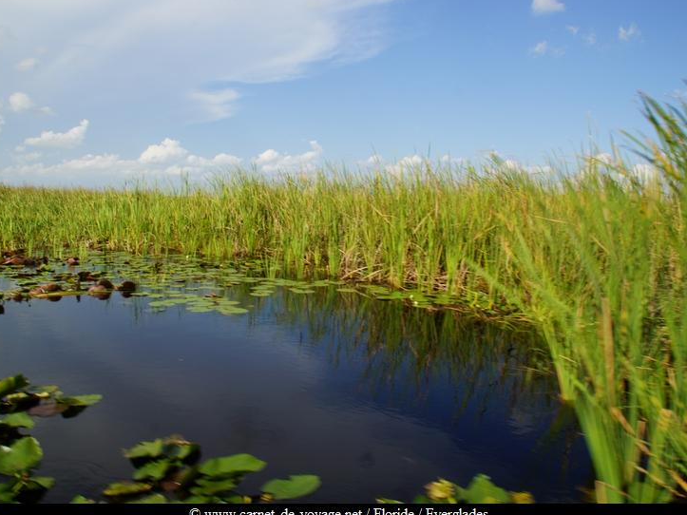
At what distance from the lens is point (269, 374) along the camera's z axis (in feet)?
9.93

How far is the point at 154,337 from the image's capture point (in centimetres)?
369

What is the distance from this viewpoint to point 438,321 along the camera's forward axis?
4317mm

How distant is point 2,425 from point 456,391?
7.54ft

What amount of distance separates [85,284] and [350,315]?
3.12 meters

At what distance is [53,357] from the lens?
3.23 metres

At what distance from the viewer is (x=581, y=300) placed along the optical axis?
284 centimetres

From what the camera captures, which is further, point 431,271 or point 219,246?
point 219,246

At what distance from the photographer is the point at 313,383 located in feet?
9.59

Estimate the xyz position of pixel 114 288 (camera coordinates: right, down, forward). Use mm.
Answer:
(-2449, 330, 5218)

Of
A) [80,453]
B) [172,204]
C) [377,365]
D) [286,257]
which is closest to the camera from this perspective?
[80,453]

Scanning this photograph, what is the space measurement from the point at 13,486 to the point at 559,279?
314cm

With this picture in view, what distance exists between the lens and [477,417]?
252cm

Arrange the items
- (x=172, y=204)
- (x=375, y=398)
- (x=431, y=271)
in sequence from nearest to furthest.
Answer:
1. (x=375, y=398)
2. (x=431, y=271)
3. (x=172, y=204)

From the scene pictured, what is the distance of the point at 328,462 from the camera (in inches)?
80.7

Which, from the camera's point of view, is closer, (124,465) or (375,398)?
(124,465)

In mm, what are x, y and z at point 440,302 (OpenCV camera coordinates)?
(948, 442, 4815)

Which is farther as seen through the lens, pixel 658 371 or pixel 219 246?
pixel 219 246

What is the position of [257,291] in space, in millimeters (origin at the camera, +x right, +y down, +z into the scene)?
(-931, 363, 5272)

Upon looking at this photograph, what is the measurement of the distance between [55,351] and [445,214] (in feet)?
12.1

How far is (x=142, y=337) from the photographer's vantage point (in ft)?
12.1

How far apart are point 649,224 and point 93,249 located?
8.88m

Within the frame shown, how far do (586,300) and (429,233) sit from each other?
2.34 meters
